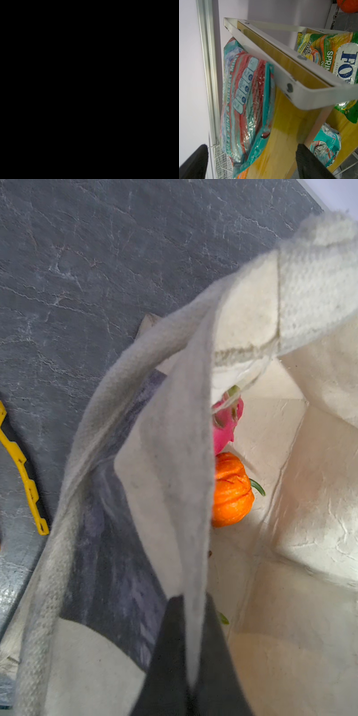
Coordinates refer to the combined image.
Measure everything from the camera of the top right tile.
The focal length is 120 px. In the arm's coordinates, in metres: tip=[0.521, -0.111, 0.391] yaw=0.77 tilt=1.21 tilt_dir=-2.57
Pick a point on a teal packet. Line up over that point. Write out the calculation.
Teal packet: at (245, 99)
Going straight down, the gripper lands at: (258, 148)
Gap right in the image ≈ -0.006 m
Gap up in the image ≈ 0.039 m
Image right, in the arm's axes = (cos(yaw), sin(yaw)) = (cos(0.77), sin(0.77)) = (0.718, 0.696)
Image up, in the arm's axes = (-sin(yaw), cos(yaw)) = (-0.696, 0.718)
Move = gap right × image right + gap up × image up = -0.006 × (0.718, 0.696) + 0.039 × (-0.696, 0.718) = (-0.031, 0.024) m
New position = tip + move = (0.521, -0.111) + (-0.031, 0.024) = (0.490, -0.087) m
Distance to move = √((-0.031)² + 0.024²) = 0.039 m
Lined up before moving (within 0.02 m)? 0.039 ≥ 0.02, so no
